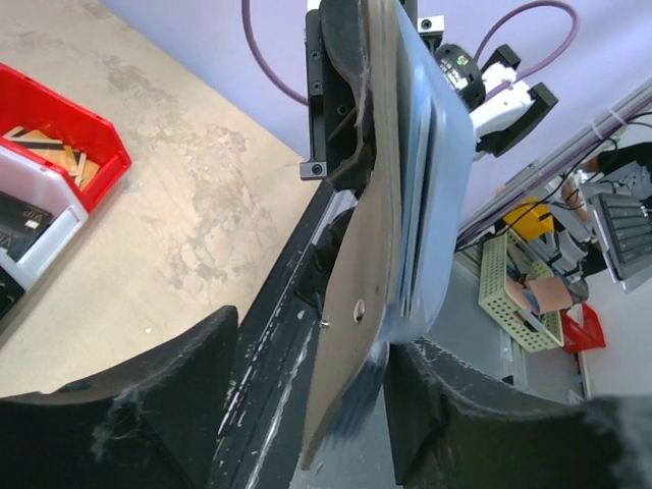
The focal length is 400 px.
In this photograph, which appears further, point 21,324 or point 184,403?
point 21,324

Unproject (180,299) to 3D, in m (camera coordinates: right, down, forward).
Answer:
(-0.206, 0.070, 0.542)

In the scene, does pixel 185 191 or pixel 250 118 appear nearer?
pixel 185 191

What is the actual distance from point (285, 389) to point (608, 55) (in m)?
0.758

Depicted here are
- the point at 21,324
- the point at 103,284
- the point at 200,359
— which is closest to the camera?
the point at 200,359

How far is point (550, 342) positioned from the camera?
3.045 ft

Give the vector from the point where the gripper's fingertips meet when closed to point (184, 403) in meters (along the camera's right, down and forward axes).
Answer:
(-0.025, 0.011, -0.058)

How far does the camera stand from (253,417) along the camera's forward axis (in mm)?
506

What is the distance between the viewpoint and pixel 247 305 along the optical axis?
23.59 inches

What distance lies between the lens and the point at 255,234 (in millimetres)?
686

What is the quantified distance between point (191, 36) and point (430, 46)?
771mm

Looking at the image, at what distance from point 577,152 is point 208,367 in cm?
83.7

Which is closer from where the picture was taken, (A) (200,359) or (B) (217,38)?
(A) (200,359)

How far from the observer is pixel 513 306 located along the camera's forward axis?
2.987 feet

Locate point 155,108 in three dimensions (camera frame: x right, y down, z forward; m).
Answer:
(-0.319, -0.253, 0.714)

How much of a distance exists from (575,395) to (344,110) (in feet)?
10.605

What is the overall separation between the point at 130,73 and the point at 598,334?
351.6 cm

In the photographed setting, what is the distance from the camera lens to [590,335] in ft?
9.851

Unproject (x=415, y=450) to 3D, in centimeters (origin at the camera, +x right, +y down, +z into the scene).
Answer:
(1.9, 4.5, 8.7)

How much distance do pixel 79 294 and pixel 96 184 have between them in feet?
0.479

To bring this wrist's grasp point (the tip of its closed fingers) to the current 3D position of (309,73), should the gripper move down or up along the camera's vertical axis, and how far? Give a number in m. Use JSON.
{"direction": "up", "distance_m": 0.121}

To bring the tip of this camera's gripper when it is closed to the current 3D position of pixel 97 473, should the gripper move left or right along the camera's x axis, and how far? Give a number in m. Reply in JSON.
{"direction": "left", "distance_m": 0.027}

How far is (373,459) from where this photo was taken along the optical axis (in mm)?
565

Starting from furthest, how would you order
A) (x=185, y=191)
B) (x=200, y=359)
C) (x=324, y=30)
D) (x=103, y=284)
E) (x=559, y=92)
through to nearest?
(x=559, y=92) > (x=185, y=191) > (x=103, y=284) > (x=324, y=30) > (x=200, y=359)

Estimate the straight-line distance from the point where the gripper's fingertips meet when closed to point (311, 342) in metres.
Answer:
0.486

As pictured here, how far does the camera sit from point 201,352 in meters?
0.101

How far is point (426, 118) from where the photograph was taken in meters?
0.085
